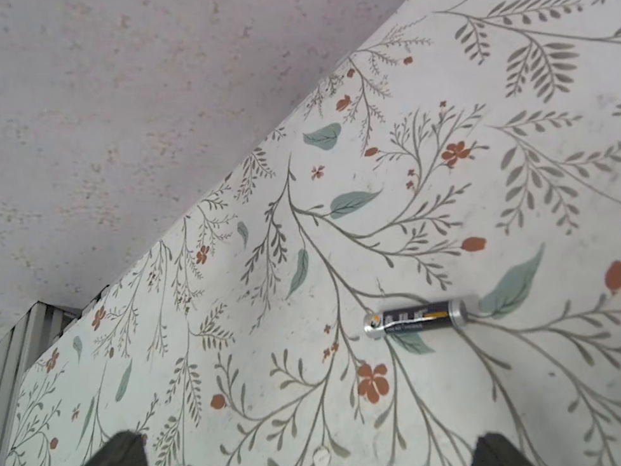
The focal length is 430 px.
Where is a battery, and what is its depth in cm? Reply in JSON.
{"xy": [430, 316], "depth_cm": 16.6}
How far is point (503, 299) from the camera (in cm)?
16.2
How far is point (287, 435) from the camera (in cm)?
19.2
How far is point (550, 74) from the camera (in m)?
0.19
